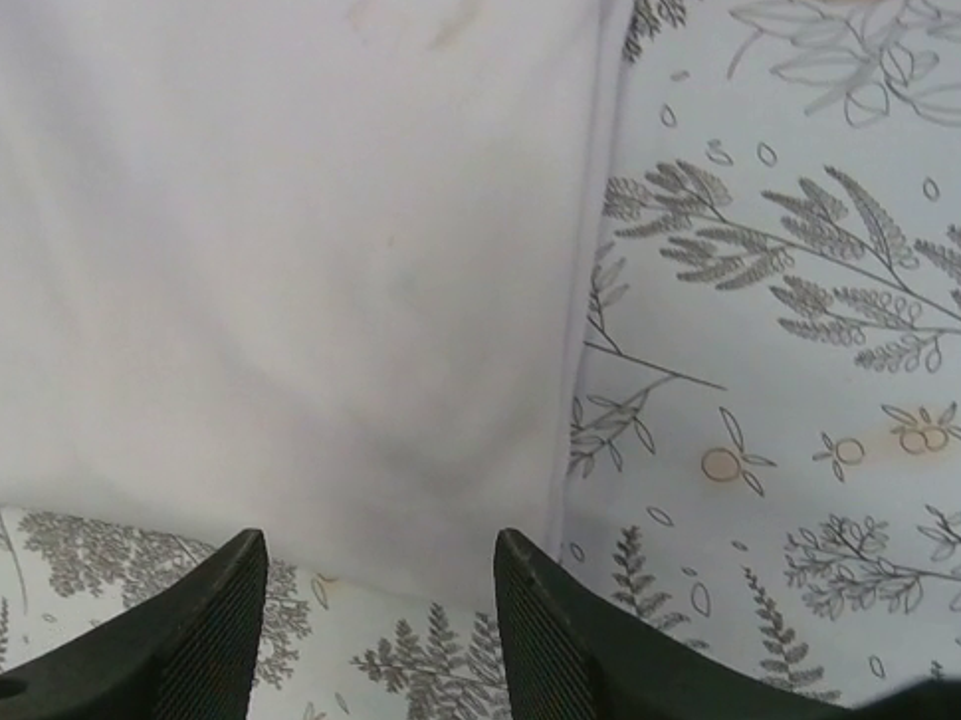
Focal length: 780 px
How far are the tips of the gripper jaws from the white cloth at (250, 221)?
roughly 4.0 in
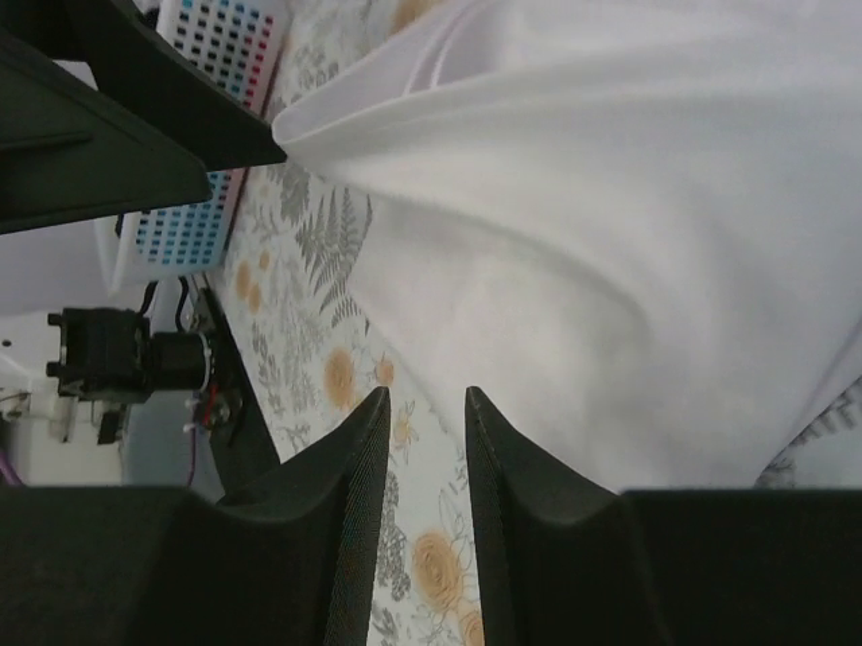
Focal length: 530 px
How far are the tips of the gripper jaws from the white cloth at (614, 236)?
roughly 3.7 in
